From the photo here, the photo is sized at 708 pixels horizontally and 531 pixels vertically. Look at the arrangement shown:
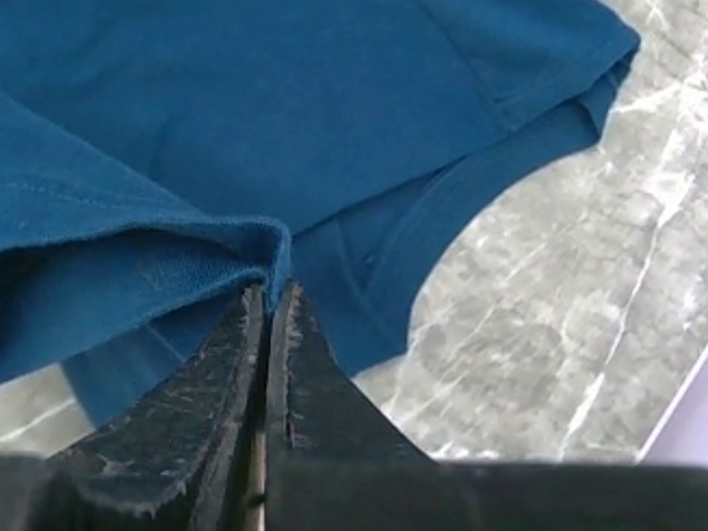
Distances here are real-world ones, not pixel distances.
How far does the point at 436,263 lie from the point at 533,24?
0.116m

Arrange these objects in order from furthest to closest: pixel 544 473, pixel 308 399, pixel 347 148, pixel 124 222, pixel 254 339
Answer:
1. pixel 347 148
2. pixel 124 222
3. pixel 254 339
4. pixel 308 399
5. pixel 544 473

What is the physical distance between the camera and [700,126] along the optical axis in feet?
1.425

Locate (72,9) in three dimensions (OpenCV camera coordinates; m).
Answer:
(-0.110, -0.100, 0.320)

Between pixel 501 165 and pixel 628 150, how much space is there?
0.073 m

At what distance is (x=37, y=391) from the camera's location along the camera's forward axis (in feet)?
1.104

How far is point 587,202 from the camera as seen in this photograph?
41.4cm

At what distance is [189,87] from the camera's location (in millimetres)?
340

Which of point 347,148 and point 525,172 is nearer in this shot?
point 347,148

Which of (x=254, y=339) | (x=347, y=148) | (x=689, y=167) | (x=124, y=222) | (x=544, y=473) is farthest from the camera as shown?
(x=689, y=167)

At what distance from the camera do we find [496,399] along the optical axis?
0.400 meters

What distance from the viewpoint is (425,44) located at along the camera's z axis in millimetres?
372

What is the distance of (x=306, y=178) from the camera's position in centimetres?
35.9

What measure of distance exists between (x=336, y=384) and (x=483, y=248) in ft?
0.995

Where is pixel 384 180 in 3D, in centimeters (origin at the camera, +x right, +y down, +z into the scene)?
(1.3, -3.7, 37.2)

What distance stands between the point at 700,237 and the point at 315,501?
439 mm

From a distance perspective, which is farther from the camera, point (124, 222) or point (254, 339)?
point (124, 222)

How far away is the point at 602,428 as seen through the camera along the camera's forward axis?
0.419m

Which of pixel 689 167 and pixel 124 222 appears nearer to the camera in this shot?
pixel 124 222

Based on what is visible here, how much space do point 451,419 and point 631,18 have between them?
21.4cm

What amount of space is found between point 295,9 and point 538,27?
112 mm

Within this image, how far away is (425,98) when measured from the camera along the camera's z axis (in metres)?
0.376

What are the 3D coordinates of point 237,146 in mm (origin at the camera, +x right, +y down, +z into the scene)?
(-49, -49, 348)
